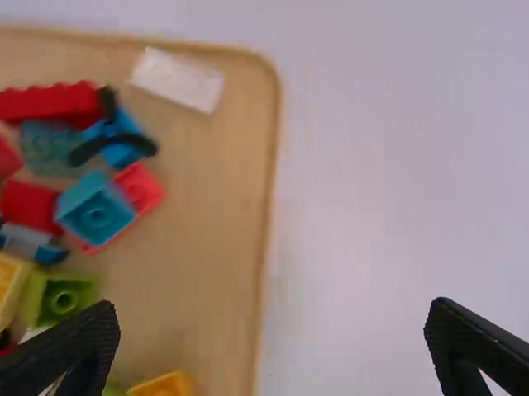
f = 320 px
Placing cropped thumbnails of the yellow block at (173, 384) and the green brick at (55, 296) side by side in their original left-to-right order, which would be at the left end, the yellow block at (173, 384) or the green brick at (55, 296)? The green brick.
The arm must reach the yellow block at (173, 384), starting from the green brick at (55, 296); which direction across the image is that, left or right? Right.
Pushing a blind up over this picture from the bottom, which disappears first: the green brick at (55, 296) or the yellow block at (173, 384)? The yellow block.
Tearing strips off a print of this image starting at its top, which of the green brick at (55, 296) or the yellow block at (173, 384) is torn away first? The green brick.
